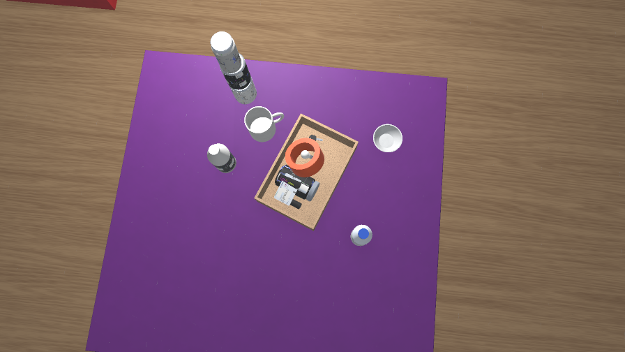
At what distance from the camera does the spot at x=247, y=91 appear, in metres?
About 1.37 metres.
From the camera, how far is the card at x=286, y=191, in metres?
Around 1.34 metres.
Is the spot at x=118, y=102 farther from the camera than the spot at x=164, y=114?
Yep.
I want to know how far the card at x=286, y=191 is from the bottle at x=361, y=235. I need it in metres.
Approximately 0.27 metres.
